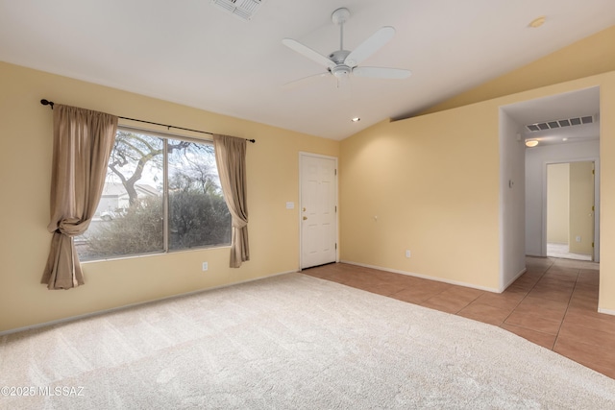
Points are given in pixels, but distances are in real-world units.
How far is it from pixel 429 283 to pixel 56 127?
5205 millimetres

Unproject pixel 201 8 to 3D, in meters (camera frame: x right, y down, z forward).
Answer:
(-0.90, -1.66, 2.32)

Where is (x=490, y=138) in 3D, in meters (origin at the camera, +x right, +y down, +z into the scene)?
(2.60, -0.94, 3.91)

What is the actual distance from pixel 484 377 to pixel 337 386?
1.07 meters

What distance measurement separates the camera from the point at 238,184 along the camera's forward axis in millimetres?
4277

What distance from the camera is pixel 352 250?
19.0ft

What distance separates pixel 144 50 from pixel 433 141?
4.11 meters

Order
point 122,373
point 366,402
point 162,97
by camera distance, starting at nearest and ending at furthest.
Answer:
point 366,402 < point 122,373 < point 162,97

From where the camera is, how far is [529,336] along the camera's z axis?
259cm

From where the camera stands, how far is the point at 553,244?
8062 mm

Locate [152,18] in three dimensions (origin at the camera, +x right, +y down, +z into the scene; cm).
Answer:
(-134, -161, 238)

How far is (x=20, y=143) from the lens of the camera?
109 inches

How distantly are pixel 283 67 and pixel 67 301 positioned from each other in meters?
3.56

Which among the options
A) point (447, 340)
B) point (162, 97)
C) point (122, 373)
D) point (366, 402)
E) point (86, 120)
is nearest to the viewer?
point (366, 402)

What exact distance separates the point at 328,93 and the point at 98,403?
13.1ft

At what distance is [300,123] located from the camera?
193 inches

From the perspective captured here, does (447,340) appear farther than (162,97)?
No

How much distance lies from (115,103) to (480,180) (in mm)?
4962

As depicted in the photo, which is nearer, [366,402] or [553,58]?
[366,402]

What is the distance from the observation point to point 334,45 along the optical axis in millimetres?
2967

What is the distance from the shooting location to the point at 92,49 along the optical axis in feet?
8.76

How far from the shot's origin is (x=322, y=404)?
1.74m

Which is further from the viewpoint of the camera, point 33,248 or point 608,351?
point 33,248
